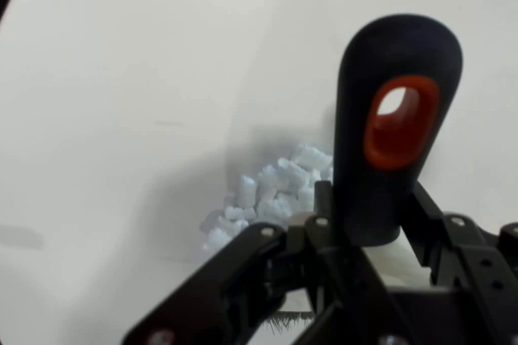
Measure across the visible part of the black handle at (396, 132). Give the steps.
True size ≈ 3.5 cm
Edges: (336, 109), (430, 146)
Apparent size = √((430 - 336)² + (146 - 109)²) = 101 px
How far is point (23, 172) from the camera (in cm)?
31.0
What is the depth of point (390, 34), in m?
0.100
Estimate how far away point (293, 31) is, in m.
0.288
